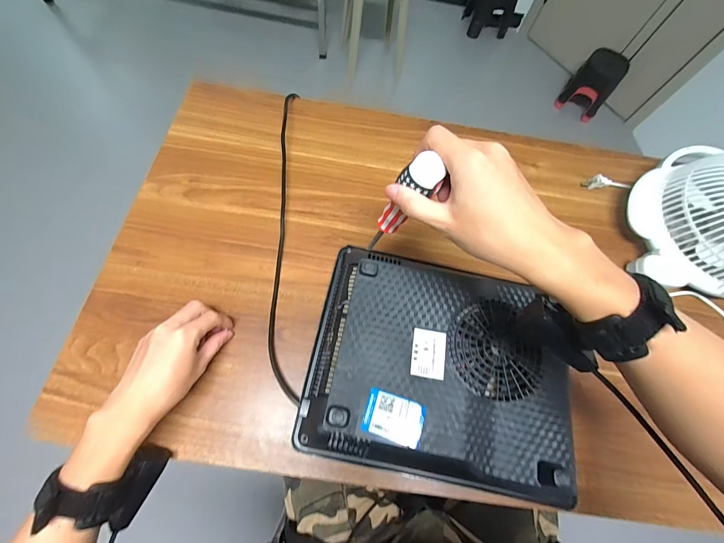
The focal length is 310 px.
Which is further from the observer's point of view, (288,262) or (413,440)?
(288,262)

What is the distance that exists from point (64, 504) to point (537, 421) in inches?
18.64

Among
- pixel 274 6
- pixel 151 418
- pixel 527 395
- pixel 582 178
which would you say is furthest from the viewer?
pixel 274 6

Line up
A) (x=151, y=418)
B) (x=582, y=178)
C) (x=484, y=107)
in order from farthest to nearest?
(x=484, y=107) → (x=582, y=178) → (x=151, y=418)

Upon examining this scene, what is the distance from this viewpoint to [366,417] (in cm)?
34.5

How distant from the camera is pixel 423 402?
1.164 ft

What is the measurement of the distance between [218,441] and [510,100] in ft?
7.89

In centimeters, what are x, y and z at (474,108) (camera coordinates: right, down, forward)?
(79.0, -113.6, 216.8)

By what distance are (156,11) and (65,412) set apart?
6.220ft

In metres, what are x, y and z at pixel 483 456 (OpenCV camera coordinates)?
(0.137, 0.209, 0.349)

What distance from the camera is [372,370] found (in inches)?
14.37

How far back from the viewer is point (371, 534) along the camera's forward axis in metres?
0.47

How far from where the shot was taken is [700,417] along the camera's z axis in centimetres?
20.9

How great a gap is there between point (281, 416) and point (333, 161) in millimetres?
407

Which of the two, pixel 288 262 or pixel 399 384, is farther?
pixel 288 262

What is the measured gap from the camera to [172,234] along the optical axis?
46.2 cm

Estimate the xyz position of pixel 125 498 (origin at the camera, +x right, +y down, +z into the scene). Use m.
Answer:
(-0.236, 0.227, 0.310)

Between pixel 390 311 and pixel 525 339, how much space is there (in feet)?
0.57

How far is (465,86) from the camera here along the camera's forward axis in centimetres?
216.4

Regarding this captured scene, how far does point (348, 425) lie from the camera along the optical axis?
13.45 inches

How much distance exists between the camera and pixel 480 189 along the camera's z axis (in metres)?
0.23

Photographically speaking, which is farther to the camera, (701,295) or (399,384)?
(701,295)

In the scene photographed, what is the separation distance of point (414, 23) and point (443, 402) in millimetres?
2547
